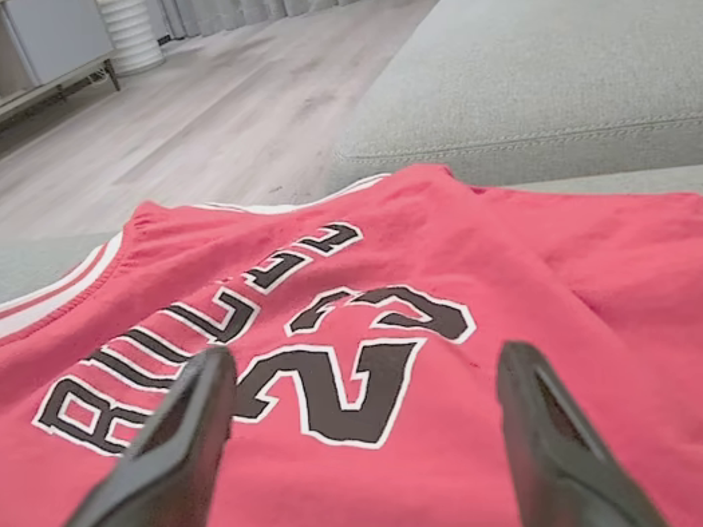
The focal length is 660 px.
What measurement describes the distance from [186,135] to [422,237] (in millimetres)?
1928

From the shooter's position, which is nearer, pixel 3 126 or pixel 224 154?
pixel 224 154

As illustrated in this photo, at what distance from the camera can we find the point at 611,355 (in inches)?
8.00

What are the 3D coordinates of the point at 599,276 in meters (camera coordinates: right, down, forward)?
(0.091, 0.005, 0.242)

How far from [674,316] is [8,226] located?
1.85 metres

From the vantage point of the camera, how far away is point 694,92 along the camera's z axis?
1.701ft

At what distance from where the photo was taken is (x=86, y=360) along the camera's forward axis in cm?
28.0

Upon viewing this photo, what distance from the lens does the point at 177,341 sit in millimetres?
282

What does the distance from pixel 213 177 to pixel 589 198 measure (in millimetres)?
1489

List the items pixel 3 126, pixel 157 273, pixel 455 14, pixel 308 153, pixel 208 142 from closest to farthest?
1. pixel 157 273
2. pixel 455 14
3. pixel 308 153
4. pixel 208 142
5. pixel 3 126

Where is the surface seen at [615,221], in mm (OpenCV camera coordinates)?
(114, -18, 287)

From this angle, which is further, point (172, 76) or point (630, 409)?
point (172, 76)

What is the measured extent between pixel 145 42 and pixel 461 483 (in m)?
3.50

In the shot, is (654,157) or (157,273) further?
(654,157)

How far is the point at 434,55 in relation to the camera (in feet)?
2.42

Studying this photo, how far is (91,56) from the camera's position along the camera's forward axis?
9.591ft

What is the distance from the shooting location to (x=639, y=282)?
0.732ft

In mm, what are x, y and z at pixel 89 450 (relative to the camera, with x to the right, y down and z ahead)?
(-95, 67, 234)

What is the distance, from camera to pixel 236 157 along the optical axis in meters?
1.81

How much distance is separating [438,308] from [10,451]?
0.17 metres

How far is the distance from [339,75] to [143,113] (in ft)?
2.59

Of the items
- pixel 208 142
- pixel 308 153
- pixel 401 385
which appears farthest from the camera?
pixel 208 142

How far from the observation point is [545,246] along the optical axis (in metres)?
0.28
